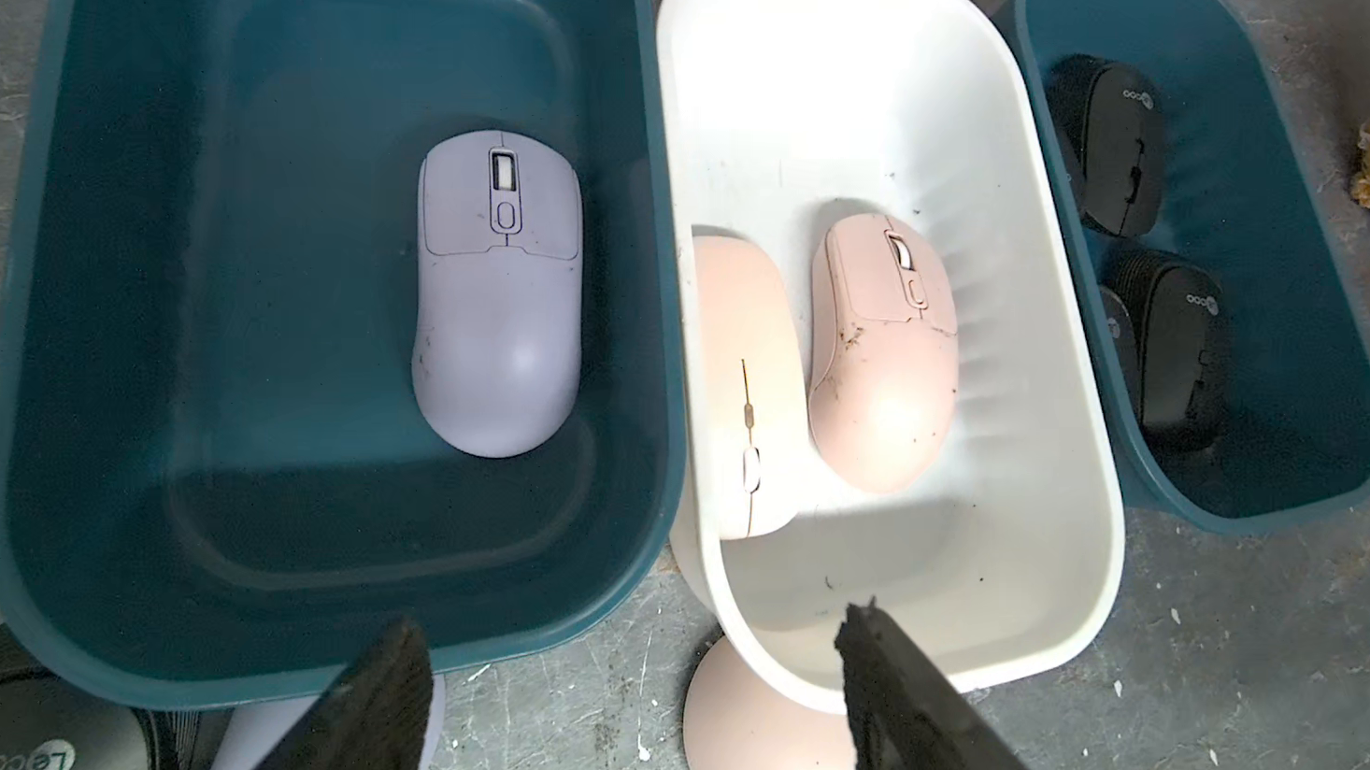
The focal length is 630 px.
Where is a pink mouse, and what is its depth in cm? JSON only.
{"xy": [886, 317], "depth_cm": 24.8}
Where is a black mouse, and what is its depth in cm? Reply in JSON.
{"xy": [1104, 103], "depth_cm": 32.8}
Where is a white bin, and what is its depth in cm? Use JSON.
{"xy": [842, 79], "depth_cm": 29.6}
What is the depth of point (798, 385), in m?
0.244
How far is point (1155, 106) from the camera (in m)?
0.337
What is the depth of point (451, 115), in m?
0.251
